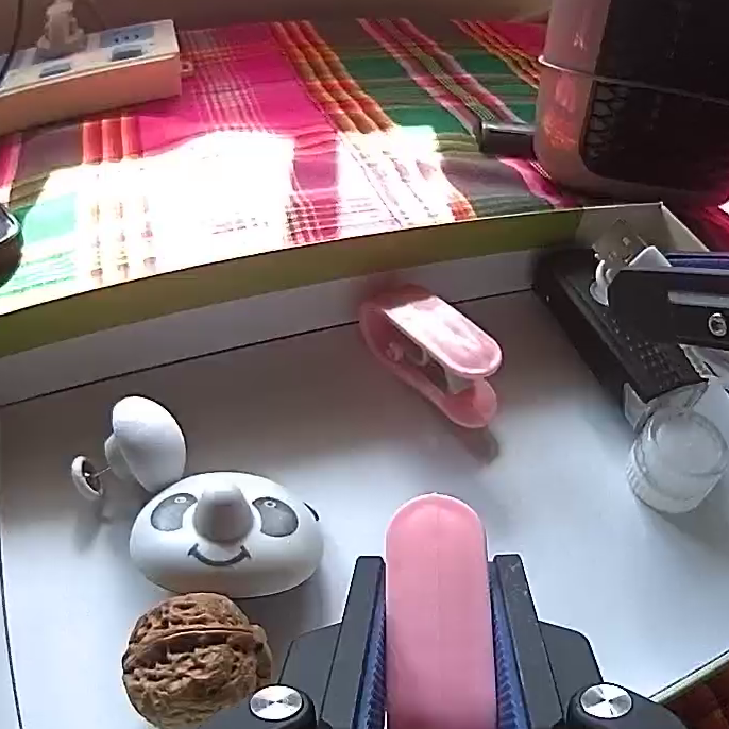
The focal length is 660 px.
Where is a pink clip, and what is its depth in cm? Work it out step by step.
Pixel: (431, 346)
Edge pixels: (372, 297), (497, 400)
Apparent span = √((497 - 372)² + (400 - 297)²) = 162 px
Real span ≈ 4.7 cm
Depth = focal length × real span / apparent span = 660 × 4.7 / 162 = 19.1 cm
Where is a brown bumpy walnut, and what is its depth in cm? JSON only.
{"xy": [196, 659], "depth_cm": 11.2}
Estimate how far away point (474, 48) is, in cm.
41.3
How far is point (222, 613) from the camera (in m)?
0.12
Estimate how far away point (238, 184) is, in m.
0.26
